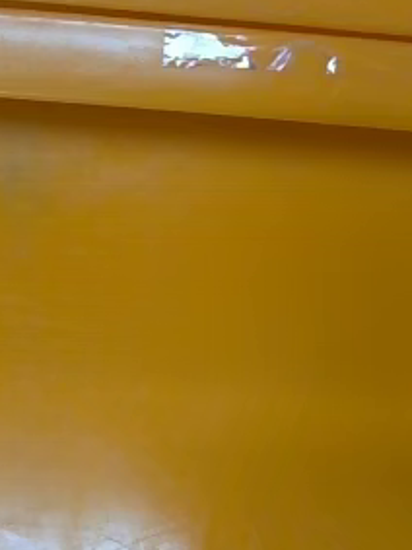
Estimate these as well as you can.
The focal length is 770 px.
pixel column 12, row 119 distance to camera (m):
0.21
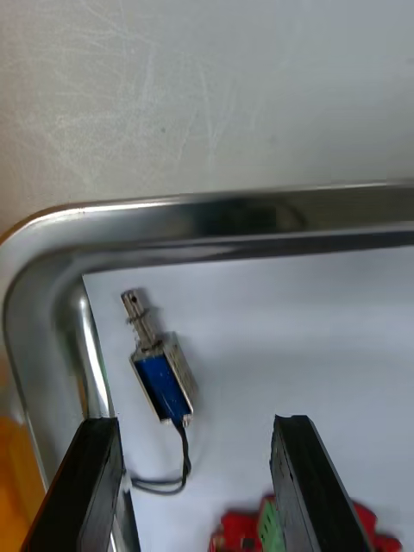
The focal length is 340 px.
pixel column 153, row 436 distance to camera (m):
0.15
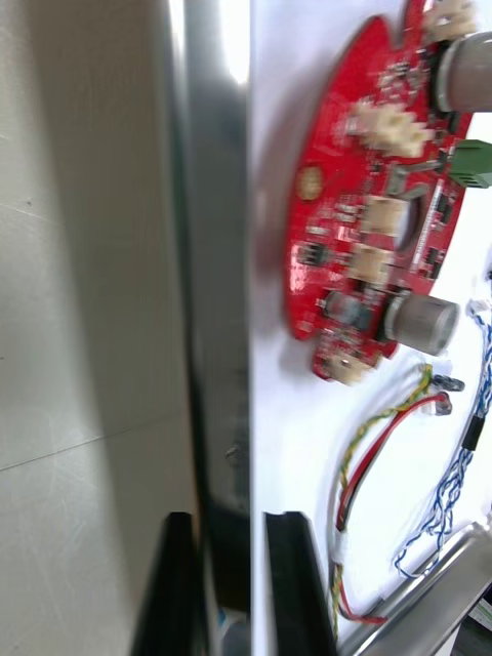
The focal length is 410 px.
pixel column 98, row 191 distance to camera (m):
0.10
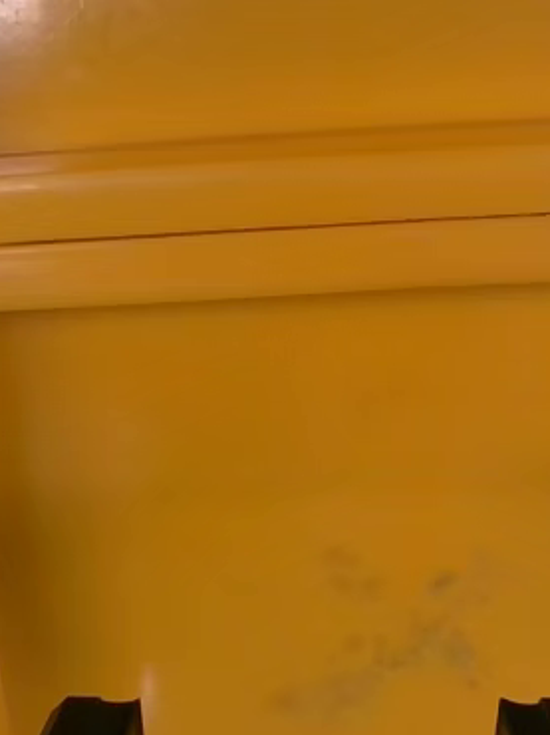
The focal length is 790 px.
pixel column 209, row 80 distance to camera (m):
0.23
